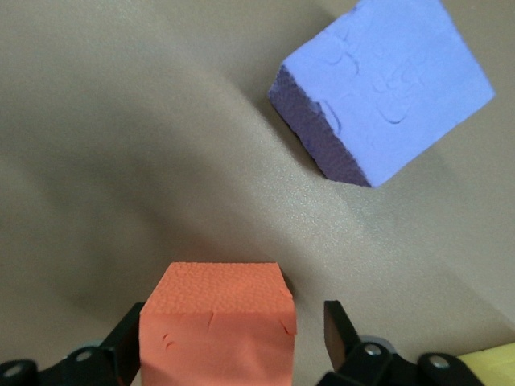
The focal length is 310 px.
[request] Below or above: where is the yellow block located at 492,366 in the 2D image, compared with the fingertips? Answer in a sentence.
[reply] In the 2D image, the yellow block located at 492,366 is below the fingertips.
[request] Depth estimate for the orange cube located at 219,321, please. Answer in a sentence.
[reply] The camera is 111 mm from the orange cube located at 219,321.
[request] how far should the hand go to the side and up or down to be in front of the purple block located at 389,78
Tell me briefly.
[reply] 57 mm right and 107 mm up.
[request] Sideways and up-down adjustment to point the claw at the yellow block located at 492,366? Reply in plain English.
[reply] Needs 142 mm right and 38 mm down to point at the yellow block located at 492,366.
